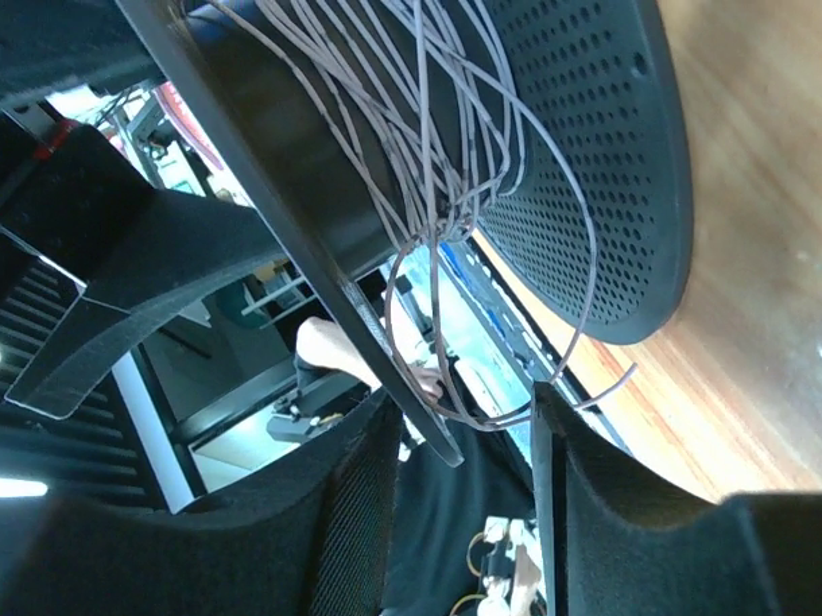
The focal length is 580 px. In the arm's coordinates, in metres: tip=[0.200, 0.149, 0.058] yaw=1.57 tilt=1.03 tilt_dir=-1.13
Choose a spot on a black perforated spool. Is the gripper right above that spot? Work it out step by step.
Black perforated spool: pixel (588, 50)
Where the gripper would land: (626, 295)
Error right in the image ≈ -0.030 m
Error up in the image ≈ 0.062 m
Image right, in the arm's axes = (cos(yaw), sin(yaw)) = (cos(1.57), sin(1.57)) = (0.001, 1.000)
Image up, in the arm's axes = (-sin(yaw), cos(yaw)) = (-1.000, 0.001)
Move = error right × image right + error up × image up = -0.030 × (0.001, 1.000) + 0.062 × (-1.000, 0.001) = (-0.062, -0.030) m
Goal = tip + move = (0.200, 0.149) + (-0.062, -0.030) = (0.138, 0.119) m
Length of the move = √((-0.062)² + (-0.030)²) = 0.069 m
Lined up (within 0.02 m)? 0.069 ≥ 0.02, so no
